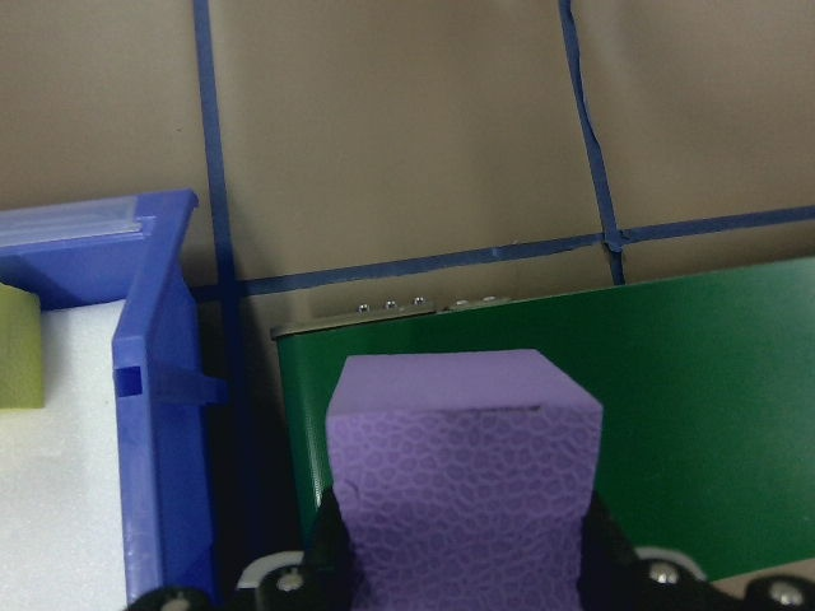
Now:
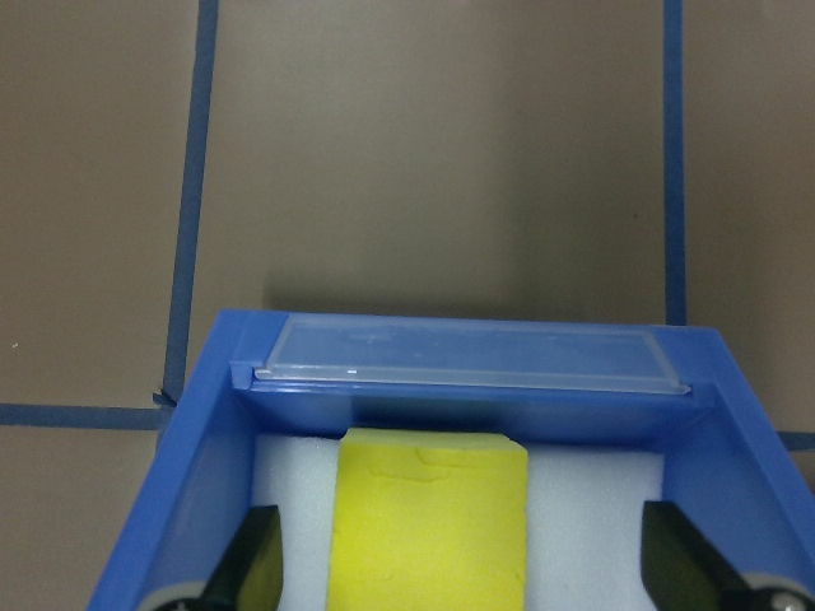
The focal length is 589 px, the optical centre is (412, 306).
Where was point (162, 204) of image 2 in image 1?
out of view
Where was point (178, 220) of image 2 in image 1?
out of view
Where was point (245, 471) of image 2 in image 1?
out of view
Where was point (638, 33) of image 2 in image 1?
out of view
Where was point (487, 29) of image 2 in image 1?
out of view
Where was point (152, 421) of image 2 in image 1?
out of view
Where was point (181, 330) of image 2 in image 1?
out of view
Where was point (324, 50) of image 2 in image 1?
out of view
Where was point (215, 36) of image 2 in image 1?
out of view
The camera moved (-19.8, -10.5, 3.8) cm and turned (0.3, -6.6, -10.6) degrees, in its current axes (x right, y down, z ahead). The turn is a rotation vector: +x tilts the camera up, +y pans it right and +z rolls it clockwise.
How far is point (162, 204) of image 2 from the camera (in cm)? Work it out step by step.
In image 1: out of view, so can't triangulate
Depth by eye ~ 30.2 cm
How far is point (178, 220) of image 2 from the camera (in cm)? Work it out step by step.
In image 1: out of view, so can't triangulate
Depth by eye ~ 30.0 cm
